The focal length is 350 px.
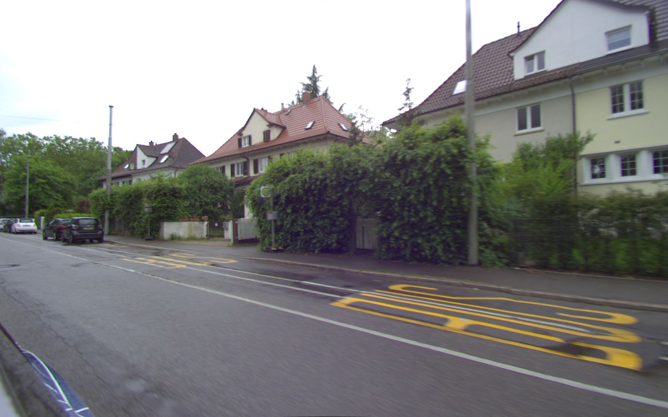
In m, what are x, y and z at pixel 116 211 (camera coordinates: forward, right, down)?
(23.92, -14.61, 0.27)

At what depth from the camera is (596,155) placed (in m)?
14.8

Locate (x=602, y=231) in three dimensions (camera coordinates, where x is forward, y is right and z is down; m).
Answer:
(7.68, 6.06, 0.52)

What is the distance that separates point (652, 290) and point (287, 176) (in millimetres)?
11074

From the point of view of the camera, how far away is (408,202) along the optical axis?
393 inches

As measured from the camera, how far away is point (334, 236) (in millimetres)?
11985

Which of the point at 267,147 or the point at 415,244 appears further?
the point at 267,147

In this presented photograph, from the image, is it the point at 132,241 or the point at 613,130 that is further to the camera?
the point at 132,241

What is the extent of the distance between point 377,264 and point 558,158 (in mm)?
8258

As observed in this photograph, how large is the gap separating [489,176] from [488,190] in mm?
392

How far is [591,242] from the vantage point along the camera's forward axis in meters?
7.77

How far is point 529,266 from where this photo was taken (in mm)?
8568

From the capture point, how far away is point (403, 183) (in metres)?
9.92

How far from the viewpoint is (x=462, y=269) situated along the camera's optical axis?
8.81 m

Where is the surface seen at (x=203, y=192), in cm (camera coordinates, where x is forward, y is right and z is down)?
(2777, -1004, -117)

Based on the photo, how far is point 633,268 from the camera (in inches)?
301

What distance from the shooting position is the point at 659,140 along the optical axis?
13.3 metres

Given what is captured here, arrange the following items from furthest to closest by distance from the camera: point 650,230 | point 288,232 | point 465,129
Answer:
1. point 288,232
2. point 465,129
3. point 650,230

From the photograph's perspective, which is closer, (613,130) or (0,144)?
(613,130)

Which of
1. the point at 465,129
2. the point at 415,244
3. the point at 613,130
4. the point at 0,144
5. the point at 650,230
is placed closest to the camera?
the point at 650,230

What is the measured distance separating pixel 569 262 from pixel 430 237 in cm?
325

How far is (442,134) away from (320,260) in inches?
201

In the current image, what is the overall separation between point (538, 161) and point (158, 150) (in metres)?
49.9
